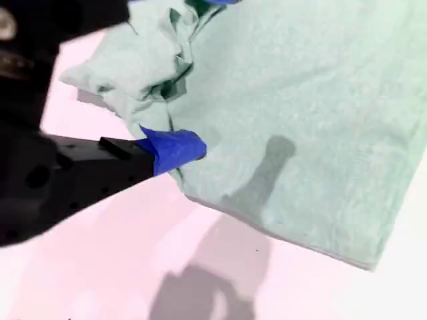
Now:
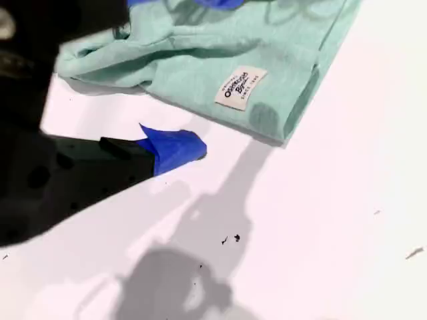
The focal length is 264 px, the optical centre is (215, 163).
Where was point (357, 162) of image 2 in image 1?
out of view
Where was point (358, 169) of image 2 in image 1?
out of view
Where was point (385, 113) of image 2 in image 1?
out of view
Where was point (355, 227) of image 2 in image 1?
out of view
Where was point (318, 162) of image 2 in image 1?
out of view
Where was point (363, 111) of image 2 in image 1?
out of view
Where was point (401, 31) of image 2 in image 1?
out of view
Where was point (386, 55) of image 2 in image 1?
out of view
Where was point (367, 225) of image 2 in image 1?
out of view
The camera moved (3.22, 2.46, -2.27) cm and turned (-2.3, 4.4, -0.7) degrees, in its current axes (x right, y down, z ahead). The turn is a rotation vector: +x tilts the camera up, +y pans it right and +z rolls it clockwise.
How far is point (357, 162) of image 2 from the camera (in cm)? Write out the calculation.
Same point in image 1: out of view, so can't triangulate
Depth ≈ 10.2 cm
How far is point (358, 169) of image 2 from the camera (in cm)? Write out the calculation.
Same point in image 1: out of view, so can't triangulate
Depth ≈ 10.1 cm
